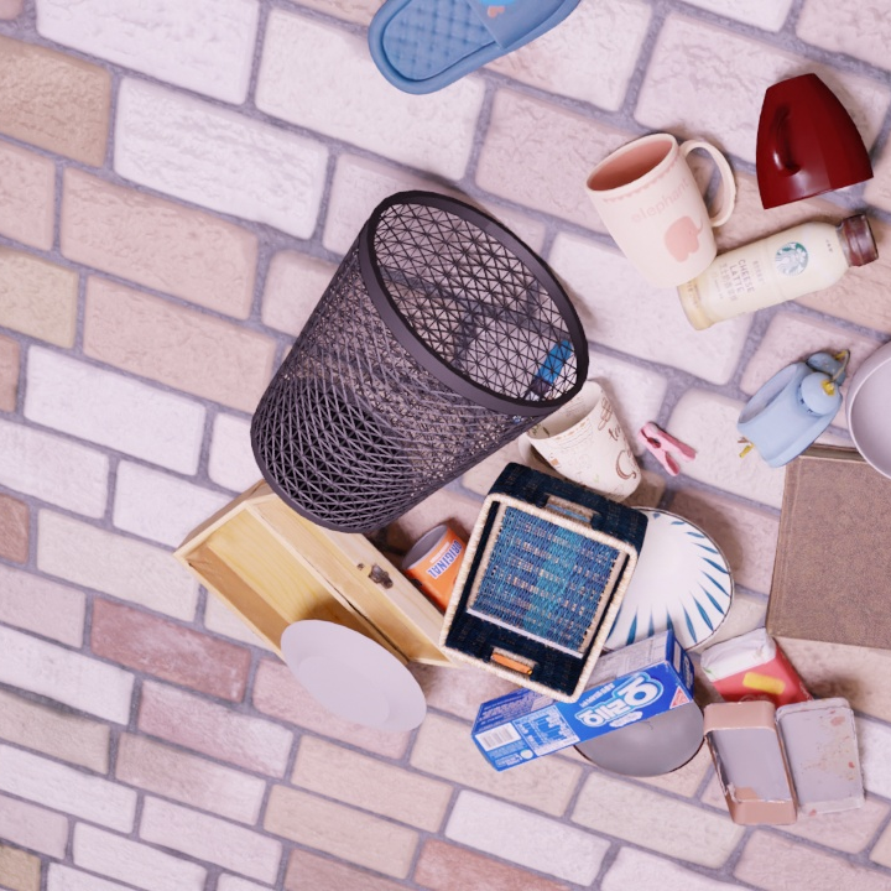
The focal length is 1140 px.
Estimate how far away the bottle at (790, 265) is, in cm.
94.1
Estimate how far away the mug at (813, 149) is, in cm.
86.6
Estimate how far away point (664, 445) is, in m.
1.049
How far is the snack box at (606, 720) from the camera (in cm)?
111.1
